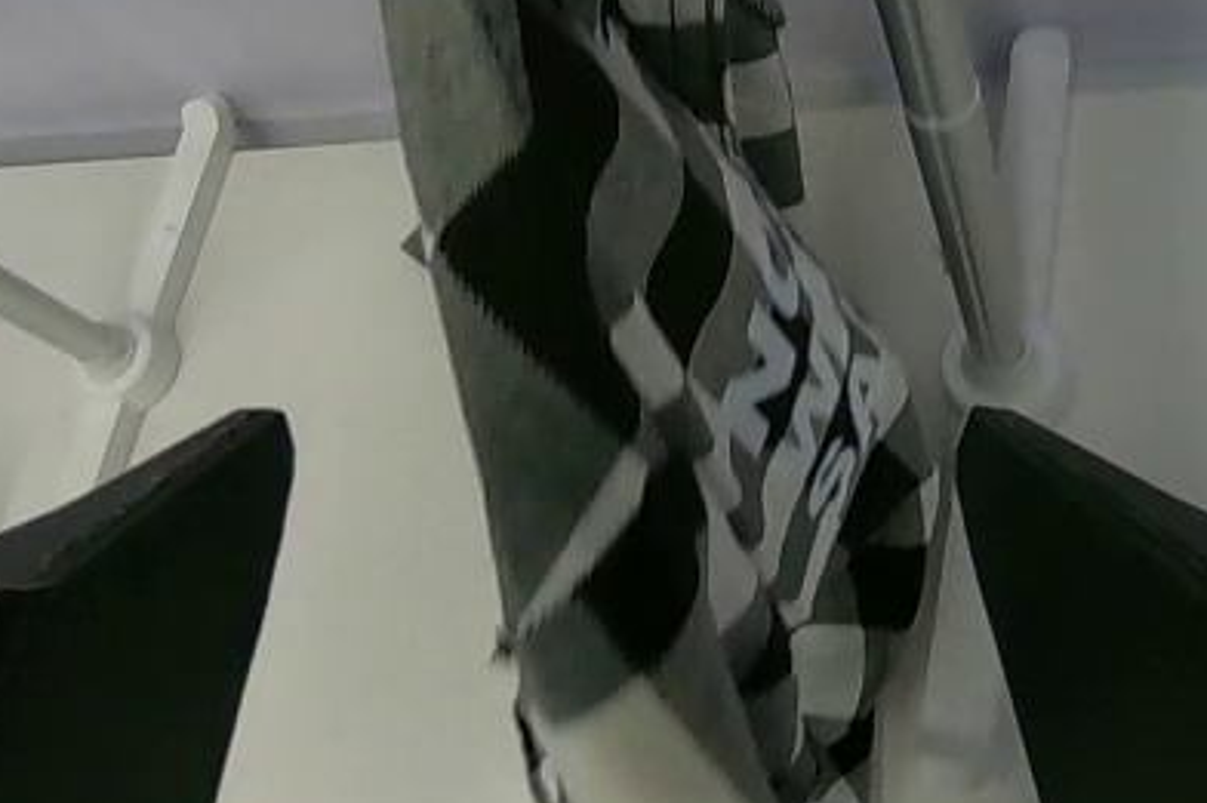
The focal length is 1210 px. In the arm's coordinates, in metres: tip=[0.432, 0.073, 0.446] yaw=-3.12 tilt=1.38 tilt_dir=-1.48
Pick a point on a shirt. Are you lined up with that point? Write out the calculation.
Shirt: pixel (620, 318)
Going straight down, the gripper lands at: (668, 481)
Offset right in the image ~ -0.007 m
Offset up in the image ~ 0.027 m
Image right, in the arm's axes = (cos(yaw), sin(yaw)) = (cos(-3.12), sin(-3.12)) = (-1.000, -0.022)
Image up, in the arm's axes = (-sin(yaw), cos(yaw)) = (0.022, -1.000)
Move = offset right * image right + offset up * image up = -0.007 * (-1.000, -0.022) + 0.027 * (0.022, -1.000) = (0.008, -0.027) m
Target = tip + move = (0.432, 0.073) + (0.008, -0.027) = (0.440, 0.046) m
Distance to move = sqrt(0.008**2 + (-0.027)**2) = 0.028 m
Lined up (within 0.02 m)? 0.028 >= 0.02, so no
